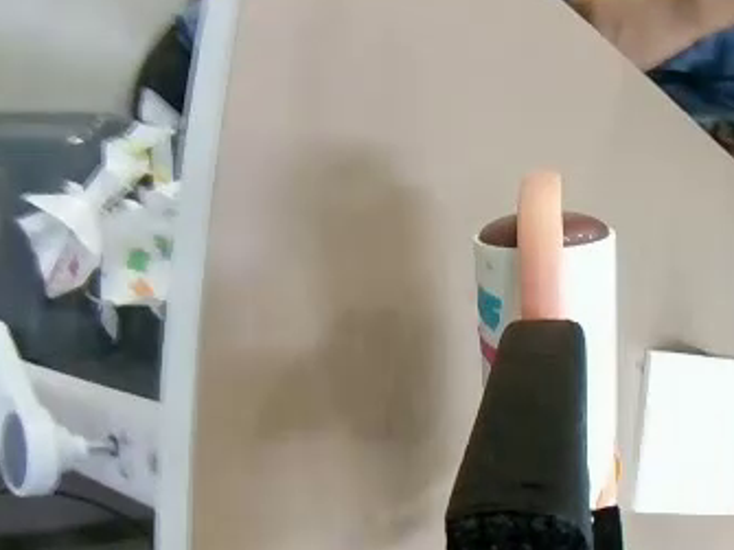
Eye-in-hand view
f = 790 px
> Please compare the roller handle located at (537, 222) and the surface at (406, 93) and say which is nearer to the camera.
the roller handle located at (537, 222)
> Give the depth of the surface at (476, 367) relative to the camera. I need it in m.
around 0.32 m
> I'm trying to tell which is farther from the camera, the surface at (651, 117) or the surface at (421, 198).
the surface at (651, 117)
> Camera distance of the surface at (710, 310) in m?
around 0.57 m
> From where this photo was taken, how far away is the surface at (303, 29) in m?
around 0.23 m
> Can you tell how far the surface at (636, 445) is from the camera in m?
around 0.46 m
